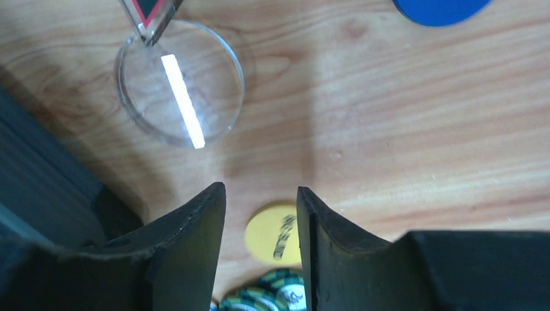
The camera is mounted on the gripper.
How far is the spot at 285,188 from where the picture was taken? Tell me briefly.
Answer:
Somewhere near 16.2 centimetres.
Along the viewing direction, how far away is the spot at 25,21? Tell me briefly.
Answer:
It's 12.1 centimetres away.
Point to a yellow dealer button.
Answer:
275,233
